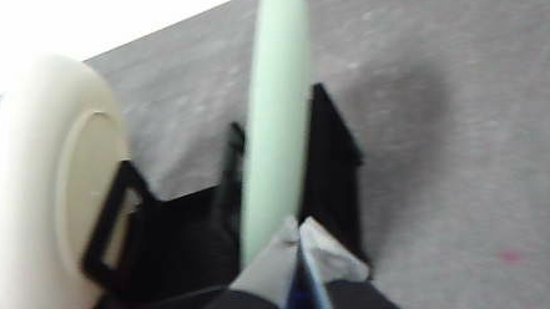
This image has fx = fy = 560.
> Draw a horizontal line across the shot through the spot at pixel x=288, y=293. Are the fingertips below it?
no
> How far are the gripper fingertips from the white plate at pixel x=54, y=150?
25.2cm
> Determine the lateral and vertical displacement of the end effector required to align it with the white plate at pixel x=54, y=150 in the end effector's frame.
14.7cm left, 6.2cm down
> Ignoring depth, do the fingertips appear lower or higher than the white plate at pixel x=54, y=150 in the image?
lower
